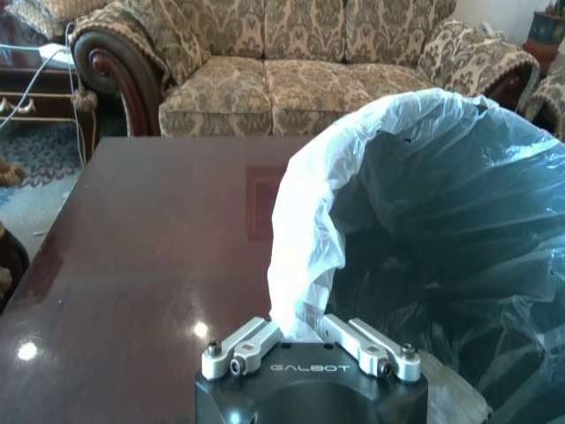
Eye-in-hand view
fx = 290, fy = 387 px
Along the camera's viewing axis, the surface at [116, 341] is 0.49 m out.
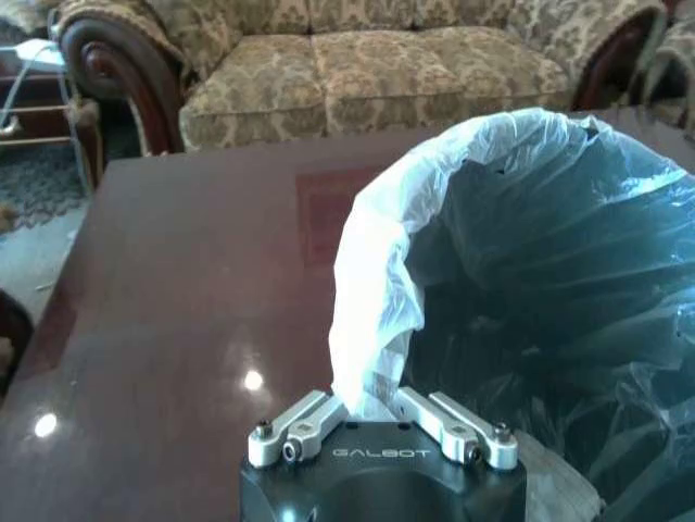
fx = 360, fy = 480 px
Along the camera's viewing axis, the surface at [16, 255] is 1.41 m out.
